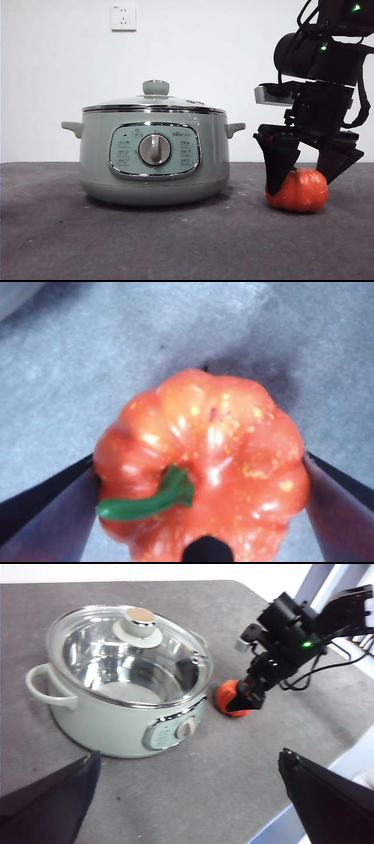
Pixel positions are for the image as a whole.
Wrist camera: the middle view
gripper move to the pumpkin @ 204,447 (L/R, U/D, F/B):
0.1 centimeters right / 2.1 centimeters up / 2.7 centimeters back
